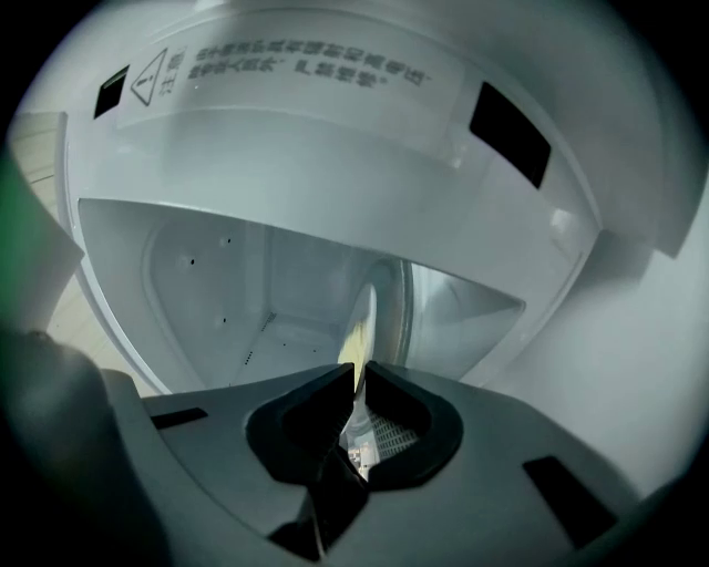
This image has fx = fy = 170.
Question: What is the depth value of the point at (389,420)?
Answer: Roughly 0.077 m

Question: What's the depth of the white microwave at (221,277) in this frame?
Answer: Roughly 0.179 m

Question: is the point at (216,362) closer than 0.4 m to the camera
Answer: Yes

